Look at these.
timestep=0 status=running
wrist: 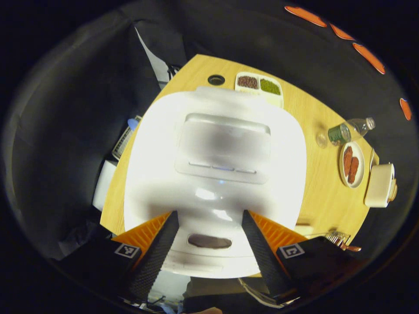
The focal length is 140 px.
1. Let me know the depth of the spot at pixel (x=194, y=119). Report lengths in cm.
18.4
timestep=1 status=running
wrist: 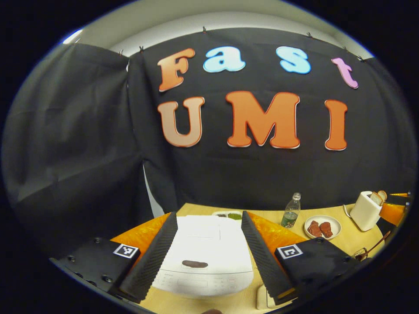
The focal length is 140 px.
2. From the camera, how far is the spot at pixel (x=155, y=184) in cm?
101.6
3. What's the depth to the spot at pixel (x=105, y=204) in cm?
61.0
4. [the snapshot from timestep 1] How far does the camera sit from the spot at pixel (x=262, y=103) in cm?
57.6
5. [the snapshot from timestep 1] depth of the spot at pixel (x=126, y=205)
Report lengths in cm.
77.8
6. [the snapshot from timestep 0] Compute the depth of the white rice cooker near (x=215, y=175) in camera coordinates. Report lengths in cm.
16.7
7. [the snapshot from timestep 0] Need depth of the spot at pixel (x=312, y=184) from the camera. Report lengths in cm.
34.4
